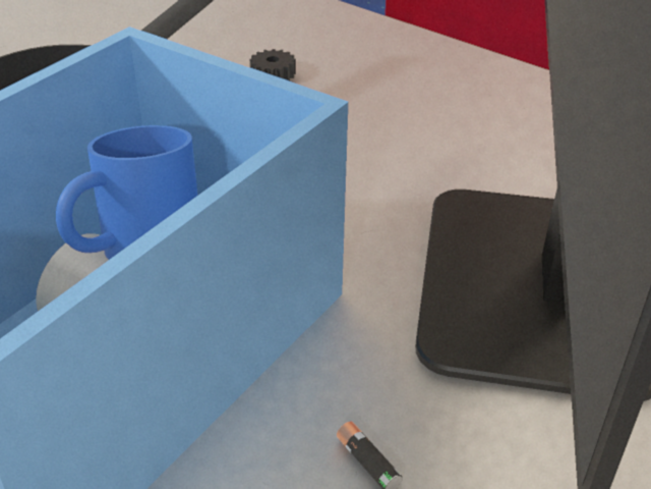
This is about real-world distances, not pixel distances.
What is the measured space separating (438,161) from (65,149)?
35.5cm

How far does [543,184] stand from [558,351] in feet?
0.727

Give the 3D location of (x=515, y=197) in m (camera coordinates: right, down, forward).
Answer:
(0.166, -0.041, 0.740)

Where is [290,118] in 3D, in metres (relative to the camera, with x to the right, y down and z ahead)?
(-0.024, -0.086, 0.570)

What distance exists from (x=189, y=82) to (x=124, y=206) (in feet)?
0.421

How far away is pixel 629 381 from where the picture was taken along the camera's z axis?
0.315 meters

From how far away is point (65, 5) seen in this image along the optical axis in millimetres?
1077

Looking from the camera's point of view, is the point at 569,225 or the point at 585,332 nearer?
the point at 585,332

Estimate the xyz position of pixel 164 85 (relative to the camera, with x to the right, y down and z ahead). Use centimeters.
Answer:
(-12.2, -12.0, 62.9)

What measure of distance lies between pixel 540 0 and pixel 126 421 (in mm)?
1630

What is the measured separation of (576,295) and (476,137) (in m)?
0.416

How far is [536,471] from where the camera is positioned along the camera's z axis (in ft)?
1.738

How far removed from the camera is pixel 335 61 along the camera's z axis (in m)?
0.959

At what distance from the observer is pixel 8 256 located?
23.67 inches

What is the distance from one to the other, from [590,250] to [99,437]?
10.85 inches

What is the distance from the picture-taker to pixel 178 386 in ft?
1.643

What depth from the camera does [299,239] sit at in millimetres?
561

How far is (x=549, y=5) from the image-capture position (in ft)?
2.455

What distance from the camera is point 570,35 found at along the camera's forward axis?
0.589 meters
